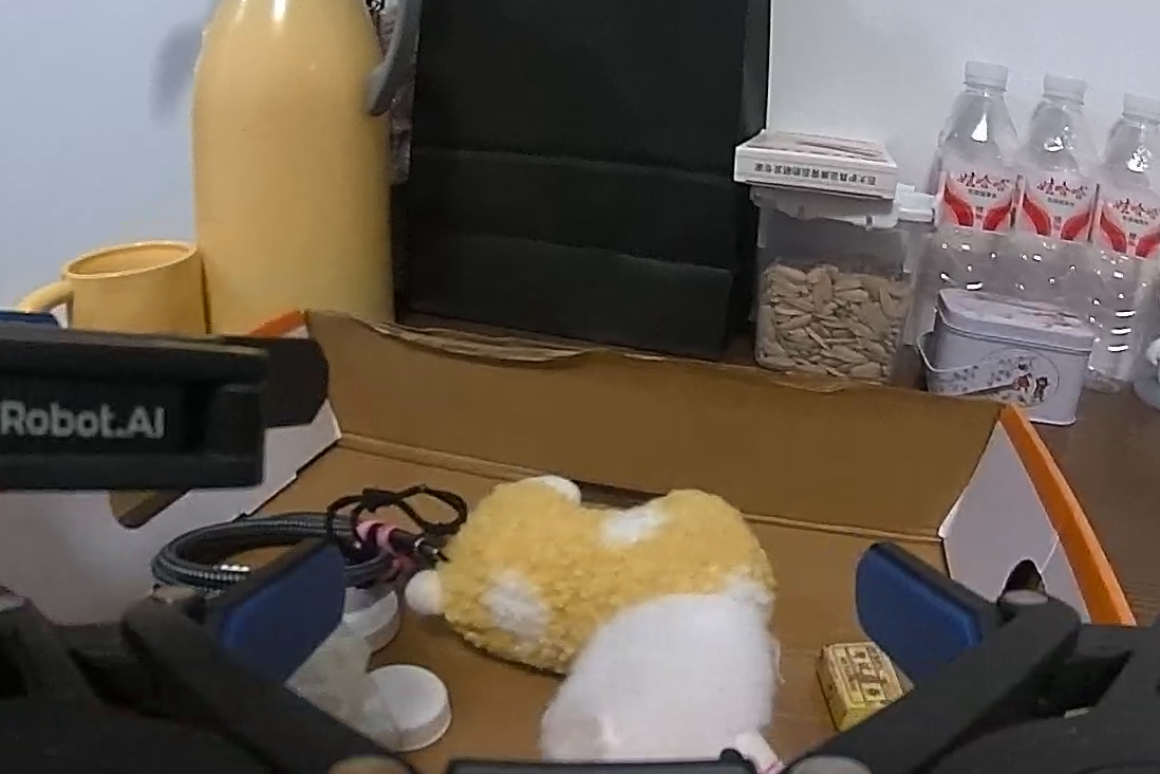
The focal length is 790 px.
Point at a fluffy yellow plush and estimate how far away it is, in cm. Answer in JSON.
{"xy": [538, 569], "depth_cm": 22.3}
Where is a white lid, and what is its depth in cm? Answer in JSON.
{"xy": [1008, 320], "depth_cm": 44.8}
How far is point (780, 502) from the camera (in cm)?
33.0
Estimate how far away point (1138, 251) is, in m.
0.464
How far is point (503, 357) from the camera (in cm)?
34.0
